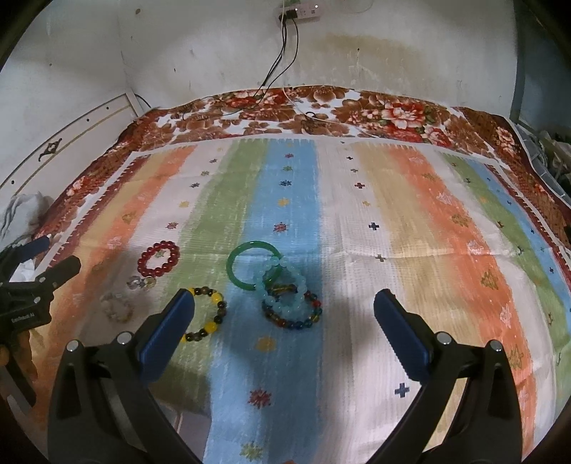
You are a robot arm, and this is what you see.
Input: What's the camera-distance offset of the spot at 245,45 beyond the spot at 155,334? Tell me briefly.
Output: Estimated 637 mm.
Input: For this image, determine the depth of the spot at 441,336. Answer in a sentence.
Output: The camera is 62 mm from the spot at 441,336.
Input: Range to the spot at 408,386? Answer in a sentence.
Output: The spot at 408,386 sits about 154 mm away.
